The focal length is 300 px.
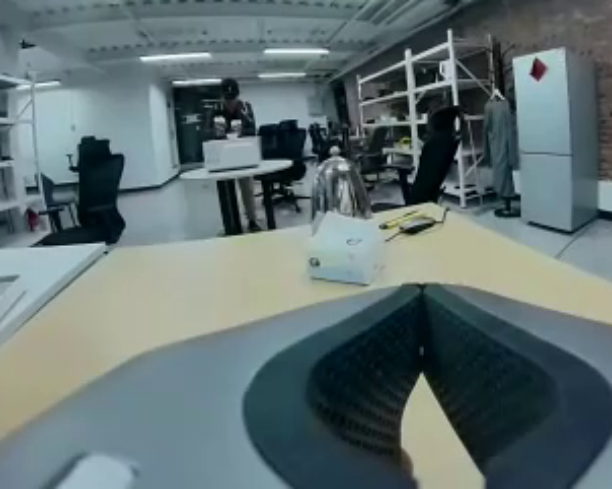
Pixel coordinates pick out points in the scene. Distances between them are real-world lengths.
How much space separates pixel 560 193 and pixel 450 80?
5.445 feet

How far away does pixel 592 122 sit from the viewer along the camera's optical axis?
1.597 meters

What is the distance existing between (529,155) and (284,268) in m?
2.343

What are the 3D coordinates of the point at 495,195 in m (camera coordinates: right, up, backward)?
(2.120, 0.456, -3.024)

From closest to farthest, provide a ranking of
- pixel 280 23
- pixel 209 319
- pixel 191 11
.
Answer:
1. pixel 209 319
2. pixel 191 11
3. pixel 280 23

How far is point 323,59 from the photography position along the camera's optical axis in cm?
473.9

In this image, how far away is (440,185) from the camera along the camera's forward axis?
155.3cm

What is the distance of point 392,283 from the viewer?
55.8cm

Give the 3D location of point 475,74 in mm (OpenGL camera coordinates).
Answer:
(1953, 1985, -2855)

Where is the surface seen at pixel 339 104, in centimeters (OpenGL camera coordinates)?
(45.9, 227.1, -472.3)

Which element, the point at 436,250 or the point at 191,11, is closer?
the point at 436,250

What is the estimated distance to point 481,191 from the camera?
2.814 metres

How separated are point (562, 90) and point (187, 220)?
424.9 centimetres

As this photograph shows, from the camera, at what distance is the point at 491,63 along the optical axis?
2469mm

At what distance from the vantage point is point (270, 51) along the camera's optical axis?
14.796ft

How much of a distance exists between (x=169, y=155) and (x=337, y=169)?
235.81 inches

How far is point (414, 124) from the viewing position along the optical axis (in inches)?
138.96

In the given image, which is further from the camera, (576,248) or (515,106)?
(515,106)

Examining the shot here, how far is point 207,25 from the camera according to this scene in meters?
4.104

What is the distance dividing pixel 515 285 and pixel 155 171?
19.655 ft

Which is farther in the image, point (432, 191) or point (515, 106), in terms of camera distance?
point (515, 106)

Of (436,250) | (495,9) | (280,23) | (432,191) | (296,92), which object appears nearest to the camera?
(436,250)

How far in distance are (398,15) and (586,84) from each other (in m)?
2.741
